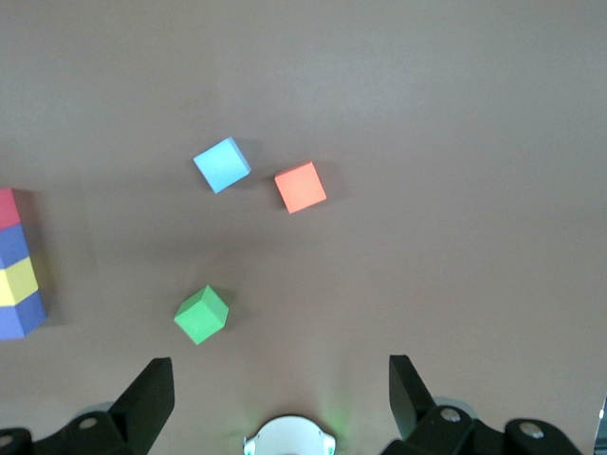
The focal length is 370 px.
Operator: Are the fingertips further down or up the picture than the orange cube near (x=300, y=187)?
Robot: down
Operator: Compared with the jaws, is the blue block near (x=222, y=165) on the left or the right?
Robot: left
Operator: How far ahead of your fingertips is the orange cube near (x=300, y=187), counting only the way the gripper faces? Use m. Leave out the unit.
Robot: 0.409
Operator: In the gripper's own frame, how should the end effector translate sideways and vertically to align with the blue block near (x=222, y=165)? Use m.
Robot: left by 0.109, up by 0.109
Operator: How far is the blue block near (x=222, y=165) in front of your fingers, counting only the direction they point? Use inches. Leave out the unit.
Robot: 15.7
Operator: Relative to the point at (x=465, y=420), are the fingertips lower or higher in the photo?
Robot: higher
